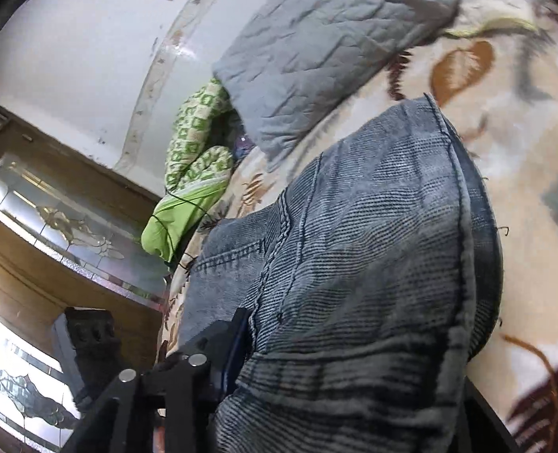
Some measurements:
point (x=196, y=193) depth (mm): 661
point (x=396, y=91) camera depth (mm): 296
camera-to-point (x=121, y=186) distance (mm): 1135
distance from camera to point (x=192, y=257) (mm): 669
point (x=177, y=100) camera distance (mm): 894
